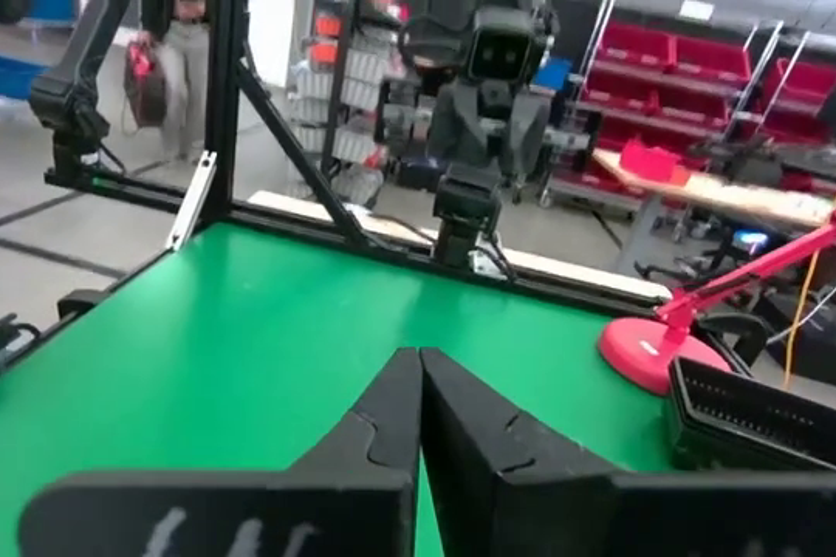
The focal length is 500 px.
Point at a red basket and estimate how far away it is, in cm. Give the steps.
Pixel: (632, 45)
Opposite edges: (601, 39), (674, 53)
Apparent size = √((674 − 601)² + (53 − 39)²) = 74 px
Real size ≈ 48.7 cm
Distance from the camera = focal length × real size / apparent size = 500 × 48.7 / 74 = 329.1 cm
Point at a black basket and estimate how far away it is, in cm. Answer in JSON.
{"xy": [784, 430], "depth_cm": 47.6}
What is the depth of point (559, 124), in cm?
40.3
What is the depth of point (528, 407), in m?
0.483
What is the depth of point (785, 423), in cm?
47.4
